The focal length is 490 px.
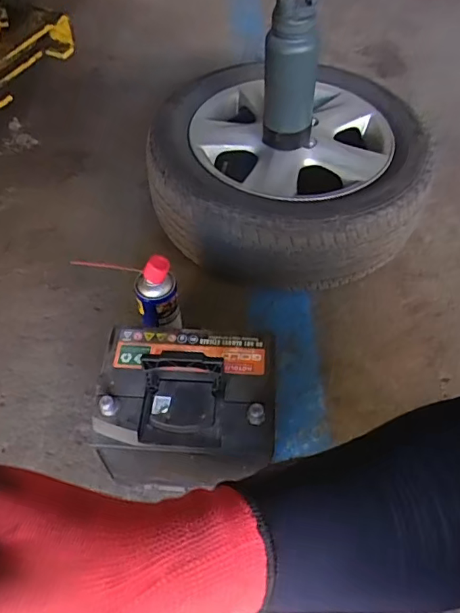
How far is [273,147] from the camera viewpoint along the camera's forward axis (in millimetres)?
914

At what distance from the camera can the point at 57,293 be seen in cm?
95.4

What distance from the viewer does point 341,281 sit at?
0.925 m

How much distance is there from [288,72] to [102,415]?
2.023 ft

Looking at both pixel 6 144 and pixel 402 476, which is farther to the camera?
pixel 6 144

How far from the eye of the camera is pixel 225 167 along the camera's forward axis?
916mm

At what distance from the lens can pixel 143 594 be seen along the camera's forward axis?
176 millimetres

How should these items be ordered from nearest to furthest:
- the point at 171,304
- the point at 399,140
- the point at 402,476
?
the point at 402,476 < the point at 171,304 < the point at 399,140

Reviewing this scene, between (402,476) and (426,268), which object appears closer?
(402,476)

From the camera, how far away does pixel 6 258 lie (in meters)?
0.993

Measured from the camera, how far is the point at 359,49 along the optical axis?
137.0 cm

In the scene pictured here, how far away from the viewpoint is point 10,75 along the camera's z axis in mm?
665

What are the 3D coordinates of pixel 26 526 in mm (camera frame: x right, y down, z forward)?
(-70, 76, 170)

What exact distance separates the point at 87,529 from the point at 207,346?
0.477 meters

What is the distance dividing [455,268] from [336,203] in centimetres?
32.3

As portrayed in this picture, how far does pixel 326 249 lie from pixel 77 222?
53.7 cm

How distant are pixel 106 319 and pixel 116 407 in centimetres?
33.2

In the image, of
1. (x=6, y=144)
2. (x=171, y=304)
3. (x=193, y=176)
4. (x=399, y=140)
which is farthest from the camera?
(x=6, y=144)

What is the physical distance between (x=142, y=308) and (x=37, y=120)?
31.08 inches

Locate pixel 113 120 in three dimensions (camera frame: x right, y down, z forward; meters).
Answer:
(-0.296, -0.473, 1.248)

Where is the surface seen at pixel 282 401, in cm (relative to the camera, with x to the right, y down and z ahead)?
(8.9, 16.0, 82.6)

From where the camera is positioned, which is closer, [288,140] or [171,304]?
[171,304]

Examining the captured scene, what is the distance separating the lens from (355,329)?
902 millimetres
